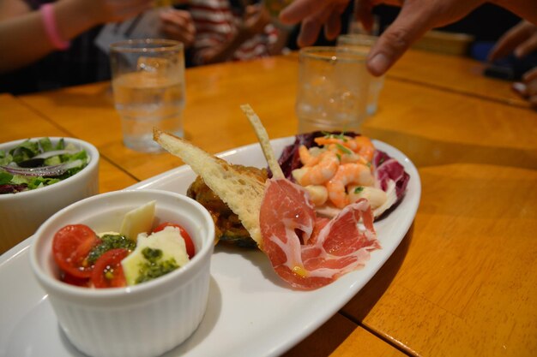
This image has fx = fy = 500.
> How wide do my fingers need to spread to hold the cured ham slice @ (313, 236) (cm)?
around 7 centimeters
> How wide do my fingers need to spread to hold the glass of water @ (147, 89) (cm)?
around 6 centimeters
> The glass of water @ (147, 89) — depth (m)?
around 0.42 meters
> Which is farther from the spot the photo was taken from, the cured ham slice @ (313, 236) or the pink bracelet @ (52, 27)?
the pink bracelet
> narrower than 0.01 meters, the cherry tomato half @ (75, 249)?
nope
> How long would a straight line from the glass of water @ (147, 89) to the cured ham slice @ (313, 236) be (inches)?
around 8 inches
